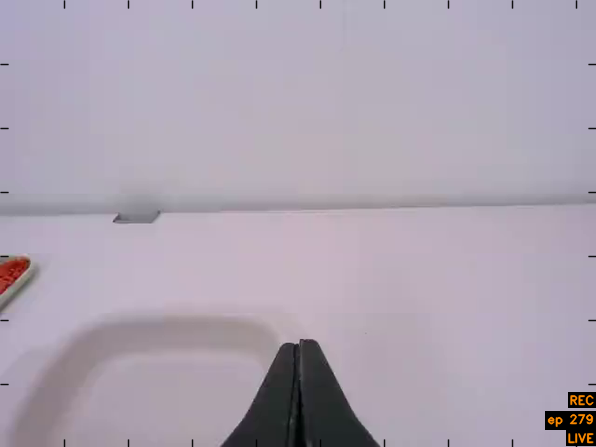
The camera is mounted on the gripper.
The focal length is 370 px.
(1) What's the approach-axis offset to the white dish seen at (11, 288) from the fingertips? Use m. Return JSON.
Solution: {"answer_m": 0.264}
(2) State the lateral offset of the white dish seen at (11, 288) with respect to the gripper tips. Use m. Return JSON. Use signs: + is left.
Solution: {"left_m": 0.325}
